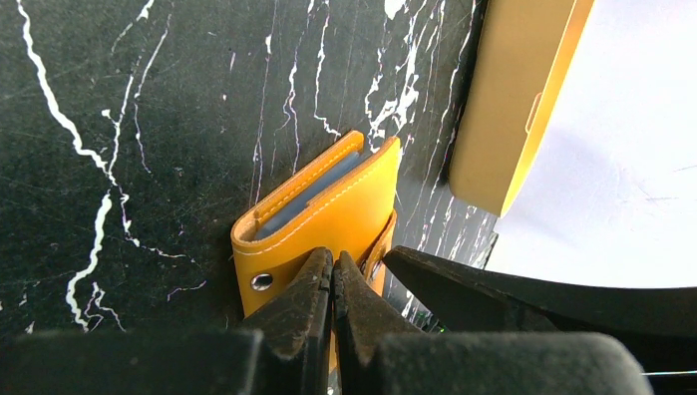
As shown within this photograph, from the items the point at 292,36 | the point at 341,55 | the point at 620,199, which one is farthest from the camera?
the point at 620,199

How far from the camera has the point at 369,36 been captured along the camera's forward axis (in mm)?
147

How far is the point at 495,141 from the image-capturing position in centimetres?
26.4

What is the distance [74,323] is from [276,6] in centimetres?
8.5

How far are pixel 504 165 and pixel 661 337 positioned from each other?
160mm

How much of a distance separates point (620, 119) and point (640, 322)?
575 millimetres

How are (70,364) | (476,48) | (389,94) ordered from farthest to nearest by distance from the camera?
(476,48), (389,94), (70,364)

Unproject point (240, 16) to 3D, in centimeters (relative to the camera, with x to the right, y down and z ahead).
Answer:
(-2.4, -4.1, 9.7)

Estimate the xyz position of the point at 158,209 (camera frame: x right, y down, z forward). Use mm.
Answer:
(-44, 3, 97)

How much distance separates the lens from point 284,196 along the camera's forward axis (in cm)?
13.6

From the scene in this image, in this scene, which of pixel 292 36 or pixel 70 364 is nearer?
pixel 70 364

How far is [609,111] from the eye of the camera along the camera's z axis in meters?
0.60

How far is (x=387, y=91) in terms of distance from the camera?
17.5cm

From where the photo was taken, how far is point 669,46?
55.3 cm

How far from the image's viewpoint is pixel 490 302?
15.8 centimetres

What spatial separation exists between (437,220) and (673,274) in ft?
1.62

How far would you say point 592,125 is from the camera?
62.1 cm

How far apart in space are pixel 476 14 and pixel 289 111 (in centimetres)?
15.4

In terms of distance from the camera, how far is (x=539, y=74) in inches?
9.09

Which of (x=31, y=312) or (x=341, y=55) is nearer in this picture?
(x=31, y=312)

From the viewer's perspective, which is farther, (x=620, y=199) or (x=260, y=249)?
(x=620, y=199)

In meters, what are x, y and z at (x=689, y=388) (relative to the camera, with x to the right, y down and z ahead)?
(0.094, 0.053, 0.119)
